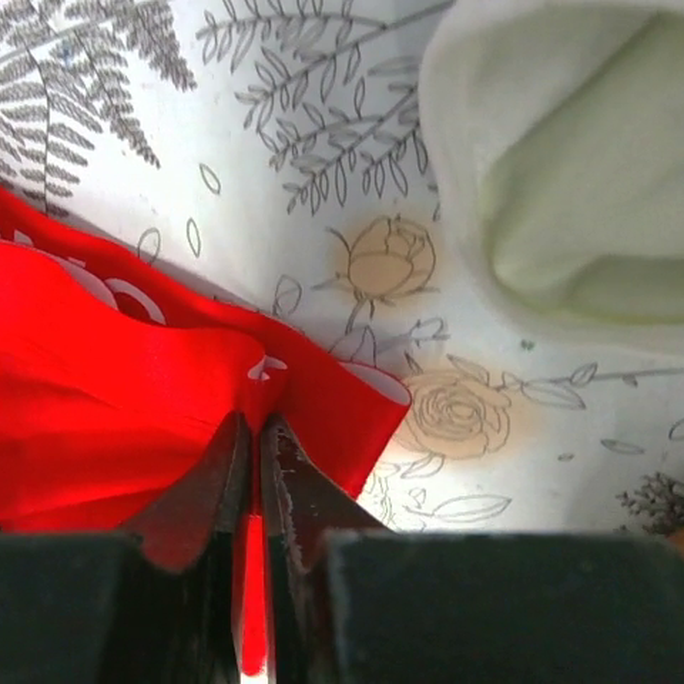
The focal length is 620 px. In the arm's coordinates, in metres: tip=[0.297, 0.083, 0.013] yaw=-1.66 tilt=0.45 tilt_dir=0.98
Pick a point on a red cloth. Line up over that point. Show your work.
Red cloth: pixel (24, 376)
Spot straight below the gripper: (272, 398)
Offset right in the picture: about -0.071 m
Offset up in the picture: about -0.007 m, after correcting for the viewing angle (in raw pixels, the point is above the landing spot)
Picture right, in the arm's axes = (cos(yaw), sin(yaw)) = (cos(-1.66), sin(-1.66)) = (-0.089, -0.996)
Picture up, in the arm's axes = (-sin(yaw), cos(yaw)) = (0.996, -0.089)
Move = offset right * picture right + offset up * picture up = -0.071 * (-0.089, -0.996) + (-0.007) * (0.996, -0.089) = (-0.001, 0.071) m
Goal = tip + move = (0.297, 0.083) + (-0.001, 0.071) = (0.296, 0.154) m
Length of the move = sqrt((-0.001)^2 + 0.071^2) = 0.071 m
Lined up already (within 0.02 m)? 0.071 >= 0.02, so no
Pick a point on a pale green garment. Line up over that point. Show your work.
Pale green garment: pixel (670, 195)
Spot straight below the gripper: (272, 398)
Offset right in the picture: about 0.064 m
Offset up in the picture: about 0.070 m
Picture right, in the arm's axes = (cos(yaw), sin(yaw)) = (cos(-1.66), sin(-1.66)) = (-0.089, -0.996)
Picture up, in the arm's axes = (-sin(yaw), cos(yaw)) = (0.996, -0.089)
Move = offset right * picture right + offset up * picture up = 0.064 * (-0.089, -0.996) + 0.070 * (0.996, -0.089) = (0.064, -0.070) m
Goal = tip + move = (0.297, 0.083) + (0.064, -0.070) = (0.361, 0.013) m
Length of the move = sqrt(0.064^2 + (-0.070)^2) = 0.095 m
Lined up already (within 0.02 m)? 0.095 >= 0.02, so no
